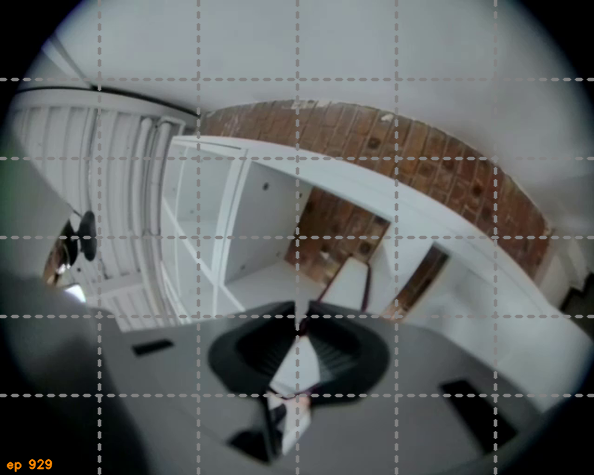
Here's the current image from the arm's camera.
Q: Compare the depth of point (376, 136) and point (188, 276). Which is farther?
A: Point (188, 276).
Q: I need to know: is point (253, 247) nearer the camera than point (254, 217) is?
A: No.
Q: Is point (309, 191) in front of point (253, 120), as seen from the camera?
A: Yes.
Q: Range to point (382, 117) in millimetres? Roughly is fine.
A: Approximately 314 mm.
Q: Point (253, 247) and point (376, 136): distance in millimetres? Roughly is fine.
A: Approximately 478 mm.
